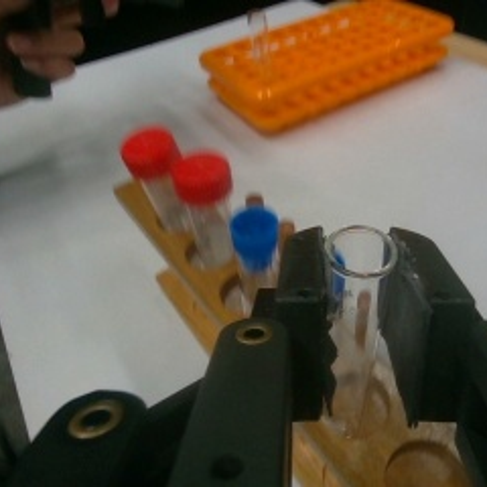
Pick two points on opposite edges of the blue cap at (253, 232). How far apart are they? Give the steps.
Real span ≈ 2.1 cm
Endpoints: (253, 207), (253, 270)
Span in the image = 270 − 207 = 63 px
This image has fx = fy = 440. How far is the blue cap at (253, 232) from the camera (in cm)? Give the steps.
Distance = focal length × real span ÷ span in the image = 440 × 2.1 ÷ 63 = 14.7 cm
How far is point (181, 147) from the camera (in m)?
0.410
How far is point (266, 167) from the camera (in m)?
0.376
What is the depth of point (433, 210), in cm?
32.5
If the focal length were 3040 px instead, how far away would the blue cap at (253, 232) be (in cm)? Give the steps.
Distance = focal length × real span ÷ span in the image = 3040 × 2.1 ÷ 63 = 101.3 cm
